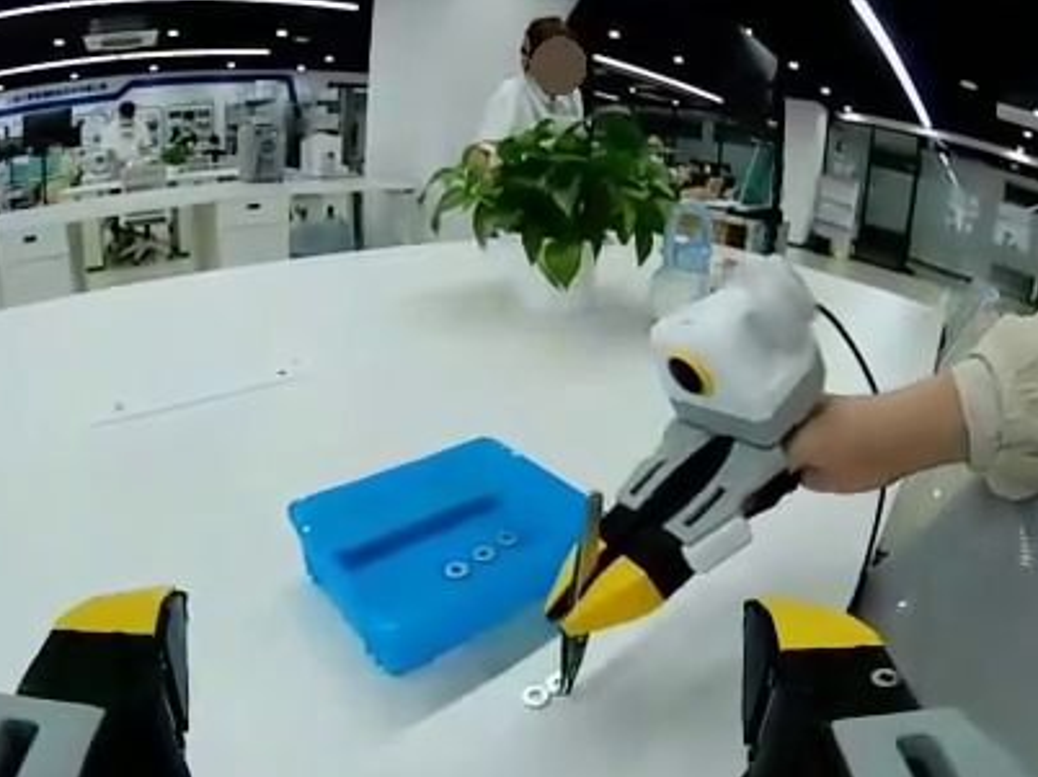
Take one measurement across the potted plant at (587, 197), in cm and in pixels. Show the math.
Actual span ≈ 32.1 cm
Endpoints: (477, 238), (666, 168)
Span in the image = √((666 − 477)² + (238 − 168)²) = 202 px
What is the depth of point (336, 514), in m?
0.328
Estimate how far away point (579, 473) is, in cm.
45.6
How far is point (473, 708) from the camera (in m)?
0.237
